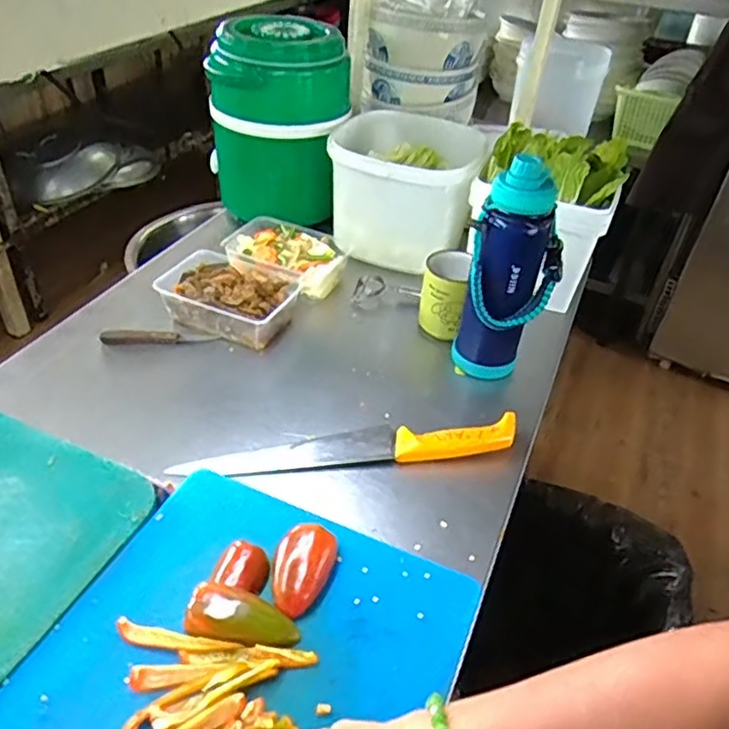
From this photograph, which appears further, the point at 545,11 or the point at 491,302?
the point at 545,11

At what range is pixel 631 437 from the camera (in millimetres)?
2046

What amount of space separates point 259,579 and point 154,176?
6.778ft

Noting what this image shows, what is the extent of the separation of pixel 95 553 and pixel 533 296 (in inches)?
20.34

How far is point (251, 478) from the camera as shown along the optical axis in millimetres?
651

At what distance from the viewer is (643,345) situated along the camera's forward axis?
223.5cm

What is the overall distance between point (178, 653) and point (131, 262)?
137.4cm

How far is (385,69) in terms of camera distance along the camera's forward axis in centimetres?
102.1

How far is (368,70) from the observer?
104.0cm

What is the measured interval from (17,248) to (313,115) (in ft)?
4.676

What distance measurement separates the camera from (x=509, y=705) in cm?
34.3

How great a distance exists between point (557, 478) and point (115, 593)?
4.485ft

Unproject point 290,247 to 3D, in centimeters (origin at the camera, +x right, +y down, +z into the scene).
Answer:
(-10.6, -16.7, 92.0)

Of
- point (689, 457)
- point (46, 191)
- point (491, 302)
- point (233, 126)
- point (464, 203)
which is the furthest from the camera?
point (46, 191)

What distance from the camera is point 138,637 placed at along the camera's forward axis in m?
0.507

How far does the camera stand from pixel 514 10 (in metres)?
2.053

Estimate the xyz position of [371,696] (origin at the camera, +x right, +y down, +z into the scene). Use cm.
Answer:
(0.6, 25.4, 49.1)

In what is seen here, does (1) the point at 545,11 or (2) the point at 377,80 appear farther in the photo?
(2) the point at 377,80

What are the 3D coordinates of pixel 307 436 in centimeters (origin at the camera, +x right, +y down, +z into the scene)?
(-6.3, 8.0, 71.3)

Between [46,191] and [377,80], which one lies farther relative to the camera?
[46,191]

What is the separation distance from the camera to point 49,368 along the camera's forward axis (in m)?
0.783

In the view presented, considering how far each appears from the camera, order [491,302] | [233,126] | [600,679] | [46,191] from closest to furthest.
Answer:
1. [600,679]
2. [491,302]
3. [233,126]
4. [46,191]

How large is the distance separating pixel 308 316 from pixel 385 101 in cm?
41.8
